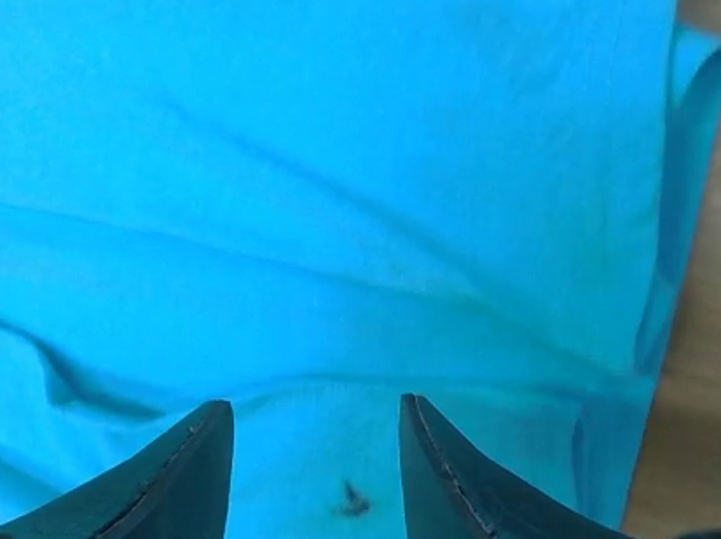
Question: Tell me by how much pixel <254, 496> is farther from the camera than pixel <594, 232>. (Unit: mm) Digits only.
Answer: 44

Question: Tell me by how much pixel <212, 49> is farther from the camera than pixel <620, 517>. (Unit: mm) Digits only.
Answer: 34

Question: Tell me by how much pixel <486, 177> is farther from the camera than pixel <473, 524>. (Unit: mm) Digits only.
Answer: 111

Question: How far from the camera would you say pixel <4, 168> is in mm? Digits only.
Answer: 248

